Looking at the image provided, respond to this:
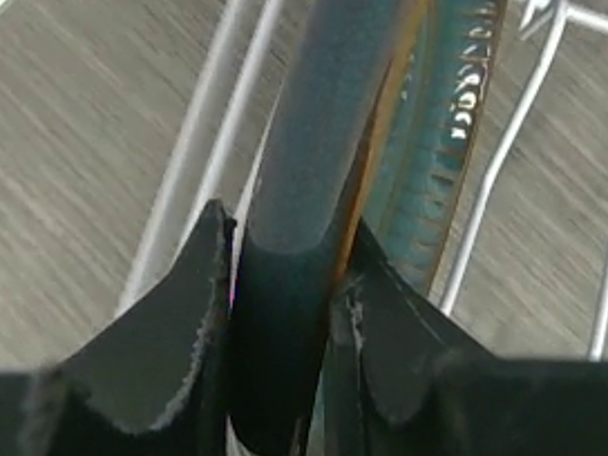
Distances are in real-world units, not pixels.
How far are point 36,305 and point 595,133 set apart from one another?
175mm

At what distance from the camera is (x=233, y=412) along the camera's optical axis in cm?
11.3

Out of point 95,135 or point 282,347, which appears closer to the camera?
point 282,347

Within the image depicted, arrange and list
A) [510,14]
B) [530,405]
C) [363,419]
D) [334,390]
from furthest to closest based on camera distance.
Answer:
1. [510,14]
2. [334,390]
3. [363,419]
4. [530,405]

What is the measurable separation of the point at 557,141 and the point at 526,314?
2.06 inches

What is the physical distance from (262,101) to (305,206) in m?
0.160

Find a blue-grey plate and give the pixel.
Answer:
[407,23]

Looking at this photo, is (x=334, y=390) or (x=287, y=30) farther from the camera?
(x=287, y=30)

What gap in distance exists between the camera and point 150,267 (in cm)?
26.5

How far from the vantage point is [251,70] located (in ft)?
0.854

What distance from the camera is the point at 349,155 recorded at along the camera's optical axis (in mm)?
106

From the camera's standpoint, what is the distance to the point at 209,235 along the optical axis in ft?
0.414

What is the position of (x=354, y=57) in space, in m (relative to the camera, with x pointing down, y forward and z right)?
(-0.021, 0.105, 0.006)

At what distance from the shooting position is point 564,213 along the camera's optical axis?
264mm

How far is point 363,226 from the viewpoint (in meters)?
0.128

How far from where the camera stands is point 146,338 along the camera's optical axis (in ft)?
0.297

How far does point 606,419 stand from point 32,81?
0.818 ft

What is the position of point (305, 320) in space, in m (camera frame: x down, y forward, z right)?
(0.011, 0.109, 0.000)
